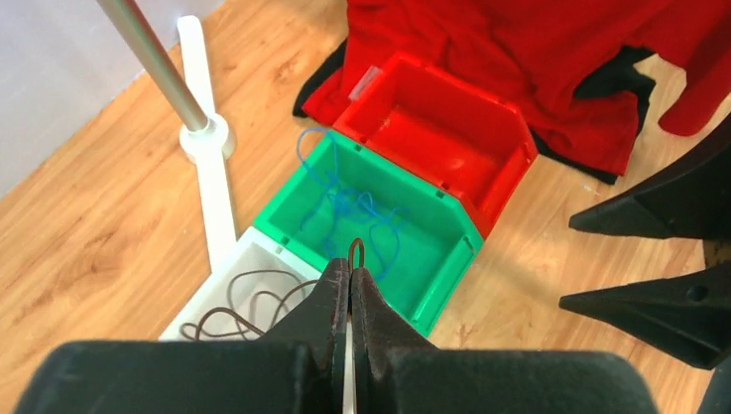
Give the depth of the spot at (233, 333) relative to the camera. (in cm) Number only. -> 41.0
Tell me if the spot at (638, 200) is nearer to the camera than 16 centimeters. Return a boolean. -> false
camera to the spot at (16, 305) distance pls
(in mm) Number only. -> 423
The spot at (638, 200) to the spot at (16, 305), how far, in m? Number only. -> 0.561
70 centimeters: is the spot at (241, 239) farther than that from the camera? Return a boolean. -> false
